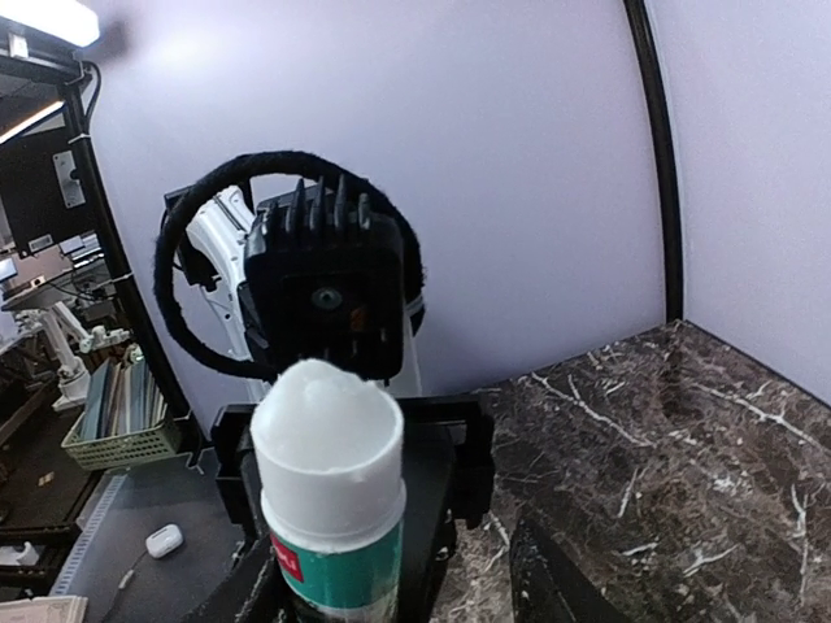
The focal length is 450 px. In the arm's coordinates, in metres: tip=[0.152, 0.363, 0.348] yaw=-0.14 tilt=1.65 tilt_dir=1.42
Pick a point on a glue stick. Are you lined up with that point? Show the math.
Glue stick: at (327, 431)
Where the gripper would land if it went straight down: (419, 578)
Offset right in the picture ≈ 0.000 m
Offset up in the picture ≈ -0.021 m (as if seen from straight overhead; perspective puts the point's pixel above the landing spot)
Picture right, in the arm's axes = (cos(yaw), sin(yaw)) = (cos(-0.14), sin(-0.14)) = (0.990, -0.140)
Picture up, in the arm's axes = (-sin(yaw), cos(yaw)) = (0.140, 0.990)
Move = offset right × picture right + offset up × picture up = 0.000 × (0.990, -0.140) + (-0.021) × (0.140, 0.990) = (-0.003, -0.021) m
Target = tip + move = (0.152, 0.363) + (-0.003, -0.021) = (0.149, 0.342) m
Length of the move = √((-0.003)² + (-0.021)²) = 0.021 m
Lined up (within 0.02 m)? 0.021 ≥ 0.02, so no
